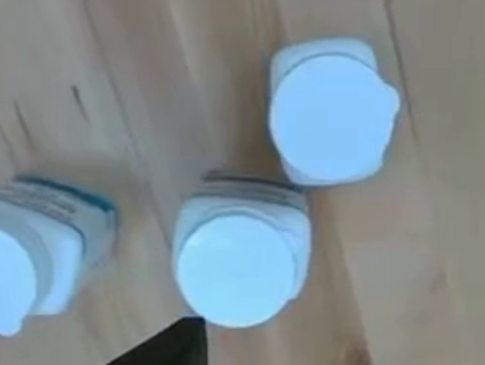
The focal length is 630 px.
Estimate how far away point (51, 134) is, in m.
0.28
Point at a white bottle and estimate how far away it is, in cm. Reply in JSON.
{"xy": [18, 245], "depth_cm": 20.3}
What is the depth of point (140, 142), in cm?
27.7
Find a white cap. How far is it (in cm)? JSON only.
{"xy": [233, 259], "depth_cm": 20.5}
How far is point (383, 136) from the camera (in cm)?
19.6
